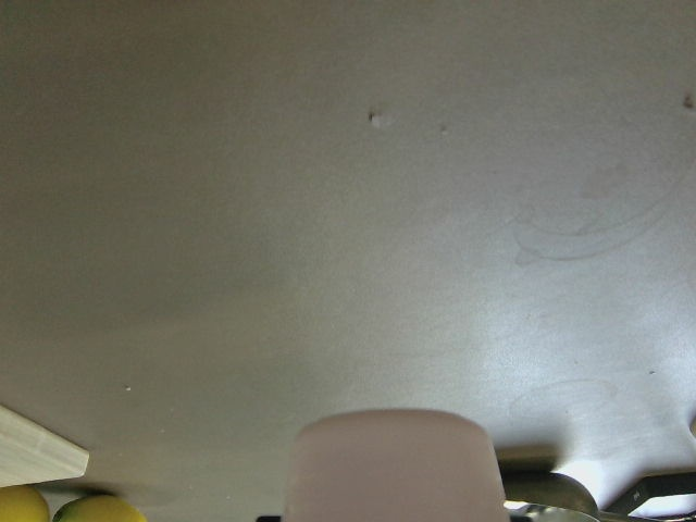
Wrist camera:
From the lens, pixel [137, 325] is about 0.228 m away.
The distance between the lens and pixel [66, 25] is 0.121 m.
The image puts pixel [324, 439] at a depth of 0.116 m.
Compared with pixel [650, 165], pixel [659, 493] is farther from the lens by 0.326 m.
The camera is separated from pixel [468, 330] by 0.250 m.
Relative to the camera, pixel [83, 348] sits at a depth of 0.240 m.
